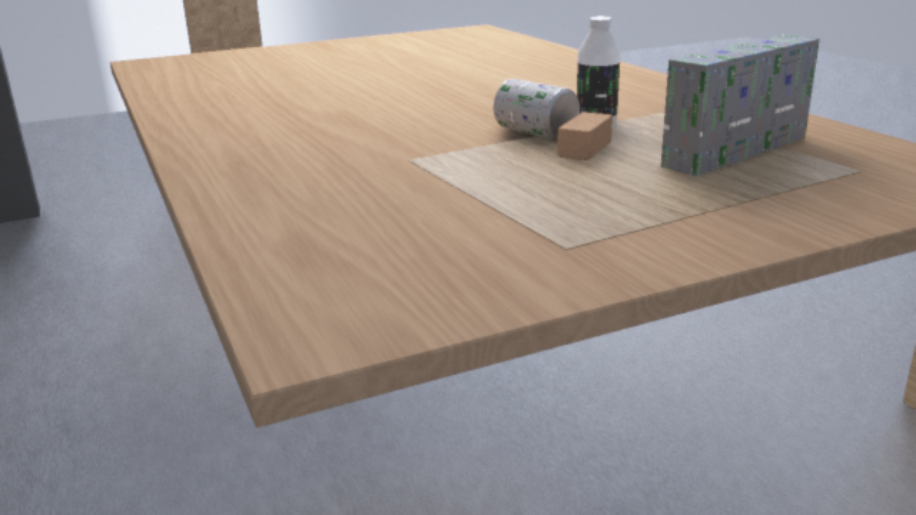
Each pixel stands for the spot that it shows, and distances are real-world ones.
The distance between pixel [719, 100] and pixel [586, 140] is 17 centimeters.
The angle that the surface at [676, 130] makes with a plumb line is 0 deg.
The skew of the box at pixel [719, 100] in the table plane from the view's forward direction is 52 deg.
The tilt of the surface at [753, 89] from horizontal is 90 deg.
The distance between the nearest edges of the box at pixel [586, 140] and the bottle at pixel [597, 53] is 6 centimeters.
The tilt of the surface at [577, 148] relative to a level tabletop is 90 deg.
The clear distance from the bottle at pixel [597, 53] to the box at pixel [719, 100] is 18 centimeters.
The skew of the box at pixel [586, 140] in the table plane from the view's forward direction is 28 deg.
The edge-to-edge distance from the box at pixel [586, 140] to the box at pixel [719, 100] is 9 centimeters.
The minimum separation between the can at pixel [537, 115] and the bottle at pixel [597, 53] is 4 centimeters.
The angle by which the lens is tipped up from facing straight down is 66 deg.
